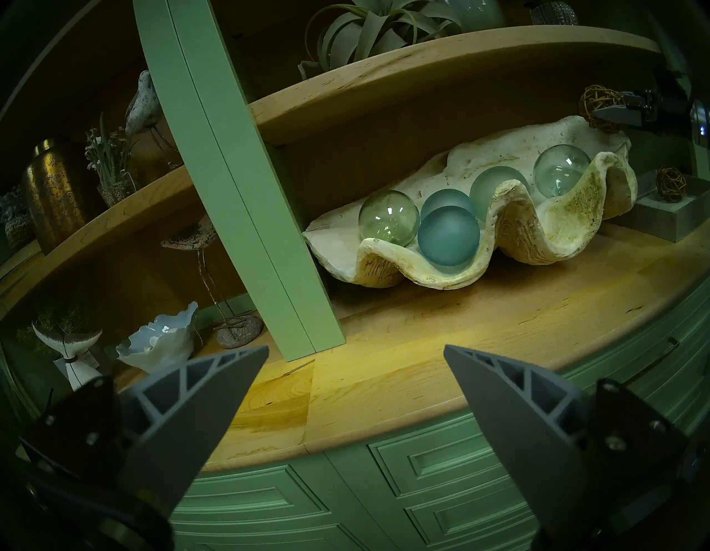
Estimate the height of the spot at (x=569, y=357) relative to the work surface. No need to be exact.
About 0 cm.
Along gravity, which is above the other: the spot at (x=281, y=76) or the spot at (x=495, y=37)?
The spot at (x=281, y=76).
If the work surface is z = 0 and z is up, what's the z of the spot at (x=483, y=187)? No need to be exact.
About 14 cm.
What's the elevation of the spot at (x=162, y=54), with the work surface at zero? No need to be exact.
About 46 cm.
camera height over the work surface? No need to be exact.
About 24 cm.
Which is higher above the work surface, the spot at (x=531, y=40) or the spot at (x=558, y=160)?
The spot at (x=531, y=40).
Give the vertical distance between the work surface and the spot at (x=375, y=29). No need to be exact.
About 40 cm.
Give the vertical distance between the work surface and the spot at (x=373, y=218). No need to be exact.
About 15 cm.
